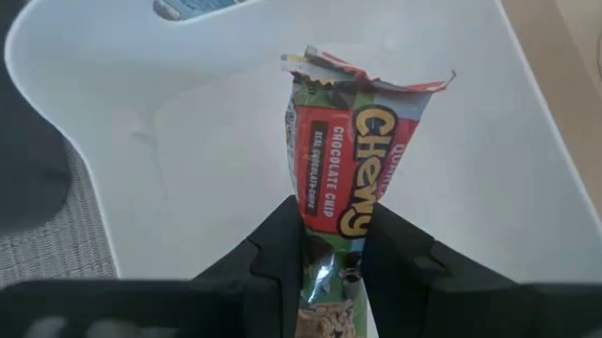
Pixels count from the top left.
camera to the surface at x=396, y=333 distance pls
Use meters. Answer in a sentence. Answer: The distance between the lens and the surface at x=396, y=333 is 0.076m.
Report the depth value at the surface at x=351, y=85. Use meters. Answer in a sentence. Answer: The surface at x=351, y=85 appears at a camera distance of 0.079m.
At what distance from the camera does the surface at x=35, y=14 appear, in meters? Answer in a sentence. Answer: From the lens, the surface at x=35, y=14 is about 0.092m away.
Based on this photo, what's the distance between the surface at x=87, y=175 and the surface at x=353, y=274, in meters? Answer in a sentence. Answer: The 3D distance between the surface at x=87, y=175 and the surface at x=353, y=274 comes to 0.145m.
Identify the one closer to the camera: the surface at x=353, y=274 or the surface at x=87, y=175. Answer in a sentence. Answer: For the surface at x=353, y=274 versus the surface at x=87, y=175, closer to the camera is the surface at x=353, y=274.
Which is further off, the surface at x=319, y=324 or the surface at x=205, y=107? Answer in a sentence. Answer: In this photo, of the surface at x=319, y=324 and the surface at x=205, y=107, the more distant one is the surface at x=205, y=107.
what's the real distance the surface at x=205, y=107 to the surface at x=351, y=85
Use meters. Answer in a sentence. Answer: In the real scene, the surface at x=205, y=107 and the surface at x=351, y=85 are separated by 0.108m, point to point.
